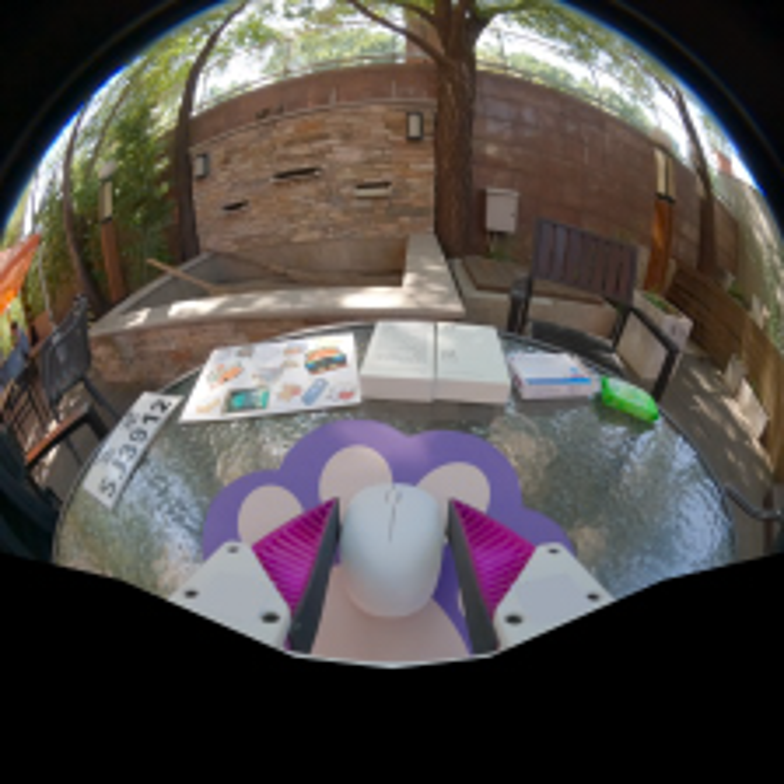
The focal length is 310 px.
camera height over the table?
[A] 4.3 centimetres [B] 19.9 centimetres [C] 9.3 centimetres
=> B
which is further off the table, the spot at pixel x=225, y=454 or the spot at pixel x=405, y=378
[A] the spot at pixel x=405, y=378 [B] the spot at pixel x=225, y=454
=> A
